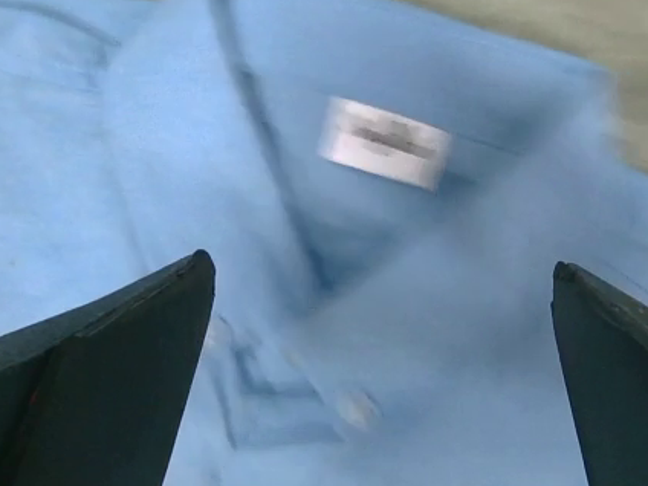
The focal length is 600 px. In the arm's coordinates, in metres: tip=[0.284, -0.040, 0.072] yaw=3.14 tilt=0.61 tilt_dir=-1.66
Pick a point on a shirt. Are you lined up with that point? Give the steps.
Shirt: at (378, 417)
Where the gripper would land if it went straight down: (378, 205)
Gap right in the picture ≈ -0.001 m
Gap up in the picture ≈ -0.072 m
Picture right, in the arm's axes = (cos(yaw), sin(yaw)) = (cos(3.14), sin(3.14)) = (-1.000, 0.002)
Picture up, in the arm's axes = (-sin(yaw), cos(yaw)) = (-0.002, -1.000)
Move = gap right * picture right + gap up * picture up = -0.001 * (-1.000, 0.002) + (-0.072) * (-0.002, -1.000) = (0.001, 0.072) m
Target = tip + move = (0.284, -0.040) + (0.001, 0.072) = (0.285, 0.032) m
Length of the move = sqrt(0.001^2 + 0.072^2) = 0.072 m
Lined up (within 0.02 m)? 0.072 >= 0.02, so no
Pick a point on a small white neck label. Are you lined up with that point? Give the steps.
Small white neck label: at (370, 139)
Where the gripper would land if it went straight down: (378, 205)
Gap right in the picture ≈ -0.003 m
Gap up in the picture ≈ 0.022 m
Picture right, in the arm's axes = (cos(yaw), sin(yaw)) = (cos(3.14), sin(3.14)) = (-1.000, 0.002)
Picture up, in the arm's axes = (-sin(yaw), cos(yaw)) = (-0.002, -1.000)
Move = gap right * picture right + gap up * picture up = -0.003 * (-1.000, 0.002) + 0.022 * (-0.002, -1.000) = (0.003, -0.022) m
Target = tip + move = (0.284, -0.040) + (0.003, -0.022) = (0.287, -0.062) m
Length of the move = sqrt(0.003^2 + (-0.022)^2) = 0.022 m
Lined up (within 0.02 m)? 0.022 >= 0.02, so no
